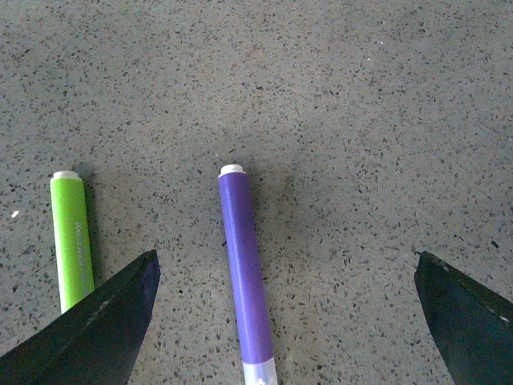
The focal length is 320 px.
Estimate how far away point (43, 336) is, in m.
0.064
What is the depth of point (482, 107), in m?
0.190
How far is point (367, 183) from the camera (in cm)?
17.8
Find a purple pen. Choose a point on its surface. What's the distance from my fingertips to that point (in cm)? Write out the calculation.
Where the fingertips would meet: pixel (284, 264), depth ≈ 10.2 cm
Purple pen: pixel (234, 184), depth ≈ 16.3 cm
Forward = object depth - fingertip depth = 16.3 - 10.2 = 6.1 cm
Right of the fingertips ≈ -2.0 cm
Down from the fingertips ≈ -2.8 cm
Straight-line distance = √(forward² + right² + down²) = √(6.1² + (-2.0)² + (-2.8)²) = 7.0 cm
